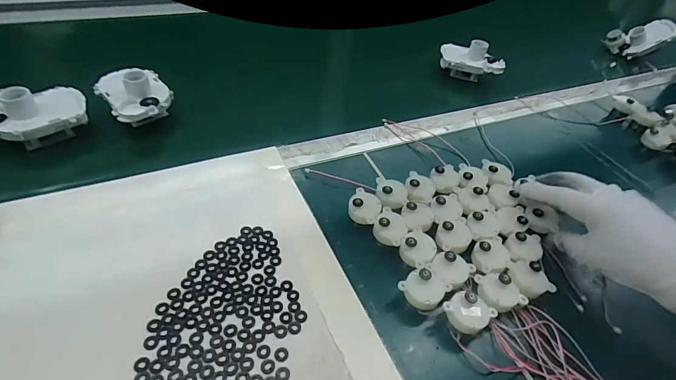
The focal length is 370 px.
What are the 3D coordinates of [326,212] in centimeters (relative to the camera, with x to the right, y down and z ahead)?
(-1.2, 2.3, 38.9)

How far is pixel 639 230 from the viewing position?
0.290 m

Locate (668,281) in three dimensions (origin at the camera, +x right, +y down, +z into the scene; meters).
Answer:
(0.243, 0.068, 0.274)

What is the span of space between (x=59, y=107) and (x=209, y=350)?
0.322 m

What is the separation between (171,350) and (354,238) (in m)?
0.183

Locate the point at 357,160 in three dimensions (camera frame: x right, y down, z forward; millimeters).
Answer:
(23, -36, 449)

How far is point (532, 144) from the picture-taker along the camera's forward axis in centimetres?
50.9

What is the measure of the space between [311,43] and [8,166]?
72.3 cm

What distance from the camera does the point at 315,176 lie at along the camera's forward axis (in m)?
0.417

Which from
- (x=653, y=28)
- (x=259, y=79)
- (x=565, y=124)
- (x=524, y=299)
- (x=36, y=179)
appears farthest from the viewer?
(x=259, y=79)

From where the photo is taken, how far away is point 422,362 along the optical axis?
29.7cm

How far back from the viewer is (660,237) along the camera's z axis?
279mm

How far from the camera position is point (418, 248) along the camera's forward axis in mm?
339

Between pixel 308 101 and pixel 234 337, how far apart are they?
0.809 metres

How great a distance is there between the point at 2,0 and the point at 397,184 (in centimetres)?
74.6

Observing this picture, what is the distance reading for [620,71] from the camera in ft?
2.451

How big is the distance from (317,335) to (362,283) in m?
0.062

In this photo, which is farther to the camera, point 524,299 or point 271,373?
point 524,299

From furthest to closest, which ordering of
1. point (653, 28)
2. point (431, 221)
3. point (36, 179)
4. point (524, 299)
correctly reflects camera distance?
point (653, 28)
point (36, 179)
point (431, 221)
point (524, 299)

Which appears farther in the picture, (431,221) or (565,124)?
(565,124)

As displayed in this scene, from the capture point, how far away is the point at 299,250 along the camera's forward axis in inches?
13.84

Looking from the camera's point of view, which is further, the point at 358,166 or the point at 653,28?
the point at 653,28

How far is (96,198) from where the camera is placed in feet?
1.180
